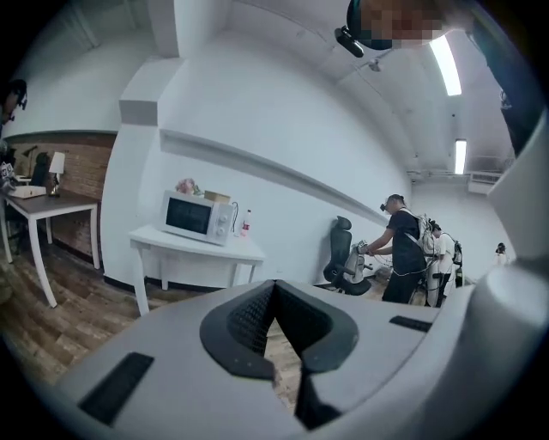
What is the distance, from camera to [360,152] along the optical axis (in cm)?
163.3

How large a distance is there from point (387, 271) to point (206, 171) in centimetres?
411.6

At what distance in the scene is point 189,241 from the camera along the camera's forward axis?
655 mm

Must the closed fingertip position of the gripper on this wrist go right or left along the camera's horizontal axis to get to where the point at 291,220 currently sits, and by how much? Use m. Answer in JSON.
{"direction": "right", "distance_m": 0.201}

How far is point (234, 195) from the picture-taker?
1211 mm

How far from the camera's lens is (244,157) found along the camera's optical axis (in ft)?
3.87

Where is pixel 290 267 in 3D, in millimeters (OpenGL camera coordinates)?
(220, -635, -1589)

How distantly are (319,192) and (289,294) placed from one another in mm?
1669

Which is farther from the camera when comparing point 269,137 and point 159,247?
point 269,137

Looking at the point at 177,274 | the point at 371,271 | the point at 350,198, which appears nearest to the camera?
the point at 177,274

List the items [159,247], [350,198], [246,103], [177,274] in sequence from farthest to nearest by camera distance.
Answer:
[350,198] > [177,274] > [246,103] > [159,247]

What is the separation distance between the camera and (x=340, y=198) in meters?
1.75

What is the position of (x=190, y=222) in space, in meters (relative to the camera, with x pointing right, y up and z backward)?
(-0.477, -0.022, -0.675)

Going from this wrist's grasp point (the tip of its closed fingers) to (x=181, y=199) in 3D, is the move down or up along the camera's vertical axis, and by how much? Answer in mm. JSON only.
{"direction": "up", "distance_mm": 160}

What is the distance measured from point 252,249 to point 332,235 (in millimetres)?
1175

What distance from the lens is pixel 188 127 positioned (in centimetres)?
83.8

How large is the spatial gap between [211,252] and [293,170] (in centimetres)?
107.3

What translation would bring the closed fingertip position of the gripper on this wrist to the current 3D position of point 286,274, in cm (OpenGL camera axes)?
(15.7, -67.3, -147.1)

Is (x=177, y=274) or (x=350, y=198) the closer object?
(x=177, y=274)

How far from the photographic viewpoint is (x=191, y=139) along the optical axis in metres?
0.93

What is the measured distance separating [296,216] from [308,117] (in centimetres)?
118.2

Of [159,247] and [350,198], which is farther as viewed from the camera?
[350,198]

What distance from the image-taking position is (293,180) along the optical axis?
1.44 metres

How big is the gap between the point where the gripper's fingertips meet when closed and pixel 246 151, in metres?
1.18

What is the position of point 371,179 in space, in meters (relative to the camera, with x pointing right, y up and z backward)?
(1.628, 0.652, -1.805)

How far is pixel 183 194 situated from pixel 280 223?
3.309 feet

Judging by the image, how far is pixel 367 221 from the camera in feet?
7.02
